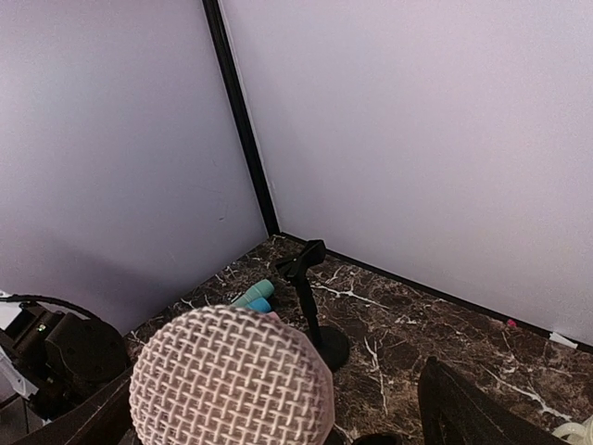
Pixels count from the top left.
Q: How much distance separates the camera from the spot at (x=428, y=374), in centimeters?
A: Somewhere near 8.9 cm.
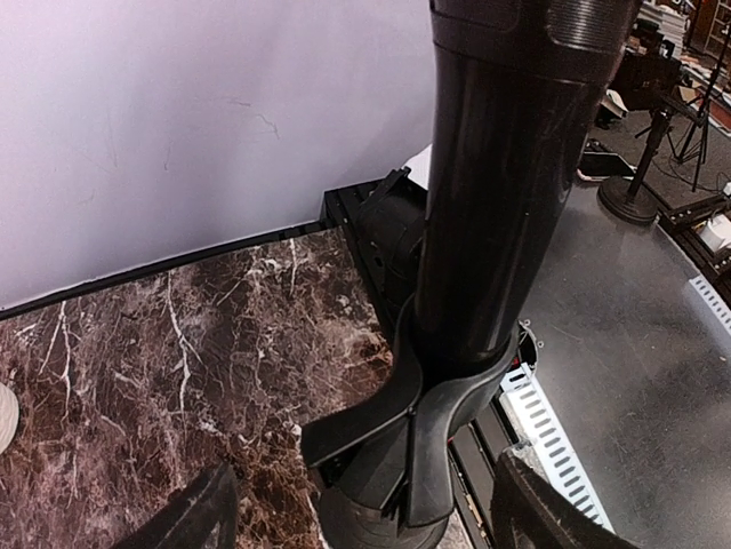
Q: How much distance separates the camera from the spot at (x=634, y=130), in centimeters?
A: Somewhere near 237.4 cm.
